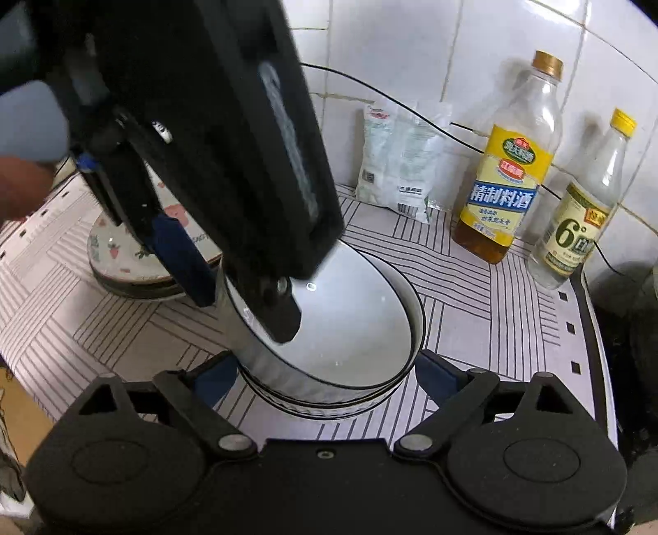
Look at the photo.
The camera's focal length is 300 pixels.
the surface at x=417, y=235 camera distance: 37.1 centimeters.
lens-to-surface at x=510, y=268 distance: 36.1 centimeters.
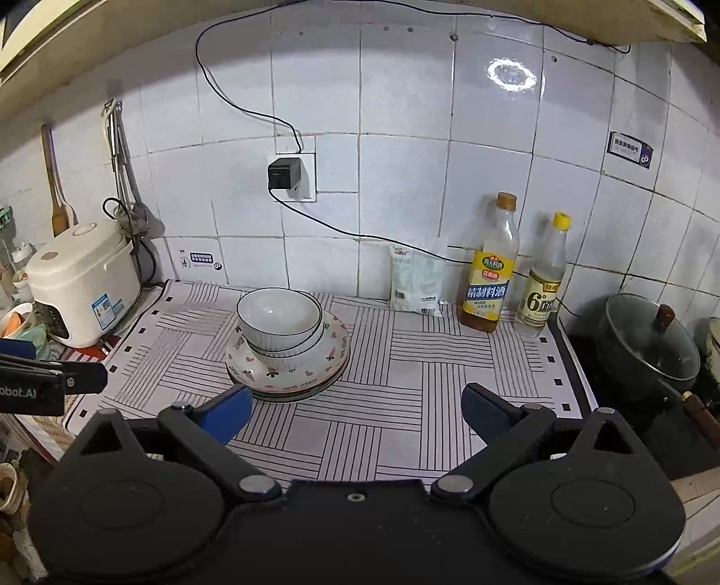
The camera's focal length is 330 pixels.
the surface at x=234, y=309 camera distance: 62.9 centimeters.
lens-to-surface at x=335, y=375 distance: 46.2 centimeters.
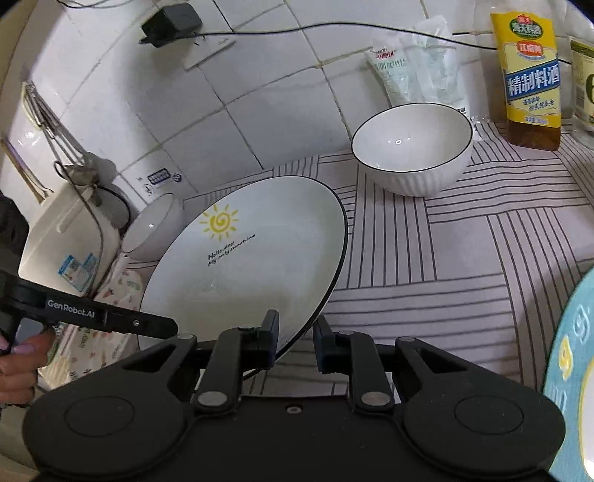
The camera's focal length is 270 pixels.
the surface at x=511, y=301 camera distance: 14.6 centimeters.
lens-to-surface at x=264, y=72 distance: 29.1 centimeters.
